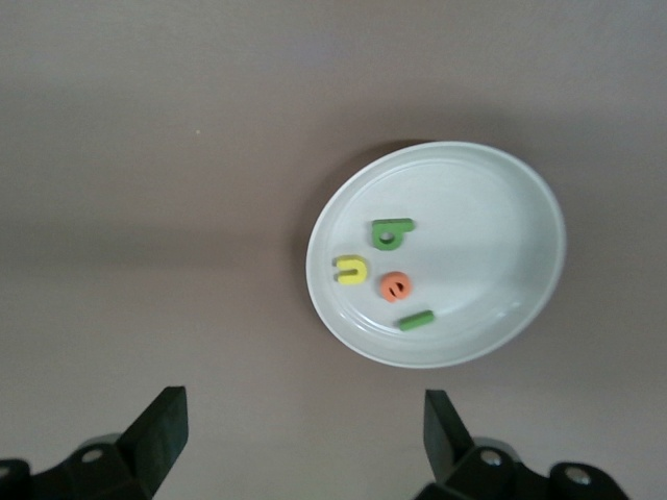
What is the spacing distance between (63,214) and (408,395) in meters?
0.348

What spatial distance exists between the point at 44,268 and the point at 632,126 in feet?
1.553

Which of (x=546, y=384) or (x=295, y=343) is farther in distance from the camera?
(x=546, y=384)

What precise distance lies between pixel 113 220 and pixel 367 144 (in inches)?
8.15

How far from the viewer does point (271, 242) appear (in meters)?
0.327

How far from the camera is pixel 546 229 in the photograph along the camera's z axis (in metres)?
0.304

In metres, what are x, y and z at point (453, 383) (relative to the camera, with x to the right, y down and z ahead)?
(0.117, 0.131, 0.399)

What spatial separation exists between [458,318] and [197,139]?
0.259 meters

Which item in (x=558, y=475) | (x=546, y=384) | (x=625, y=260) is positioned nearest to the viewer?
(x=558, y=475)

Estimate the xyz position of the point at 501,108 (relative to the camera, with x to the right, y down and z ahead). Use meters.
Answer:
(0.117, -0.101, 0.284)

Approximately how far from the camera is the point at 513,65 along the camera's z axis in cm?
27.1

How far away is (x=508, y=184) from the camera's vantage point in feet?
0.967

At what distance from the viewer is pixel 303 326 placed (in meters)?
0.365

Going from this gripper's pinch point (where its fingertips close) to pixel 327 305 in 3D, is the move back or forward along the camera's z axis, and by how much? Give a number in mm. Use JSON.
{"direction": "forward", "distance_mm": 172}

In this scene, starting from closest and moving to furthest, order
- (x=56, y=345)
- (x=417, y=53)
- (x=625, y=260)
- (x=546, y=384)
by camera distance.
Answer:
(x=417, y=53) < (x=625, y=260) < (x=56, y=345) < (x=546, y=384)

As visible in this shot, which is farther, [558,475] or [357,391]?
[357,391]

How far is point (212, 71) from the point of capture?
270 mm

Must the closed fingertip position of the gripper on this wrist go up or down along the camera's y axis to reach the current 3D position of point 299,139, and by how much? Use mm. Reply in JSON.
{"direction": "up", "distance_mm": 141}

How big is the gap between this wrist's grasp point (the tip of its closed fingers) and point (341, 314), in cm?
18.2

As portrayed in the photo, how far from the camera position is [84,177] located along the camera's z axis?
301mm

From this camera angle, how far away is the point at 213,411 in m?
0.411

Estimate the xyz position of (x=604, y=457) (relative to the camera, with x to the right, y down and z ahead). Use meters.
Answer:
(0.304, 0.234, 0.453)

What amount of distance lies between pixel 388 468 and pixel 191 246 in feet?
1.087

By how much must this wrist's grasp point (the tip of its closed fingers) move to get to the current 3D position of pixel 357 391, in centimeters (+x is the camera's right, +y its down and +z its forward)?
(3.2, 7.9, 23.7)

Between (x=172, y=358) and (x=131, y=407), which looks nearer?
(x=172, y=358)

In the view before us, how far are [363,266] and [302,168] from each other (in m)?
0.090

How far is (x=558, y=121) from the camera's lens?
11.36 inches
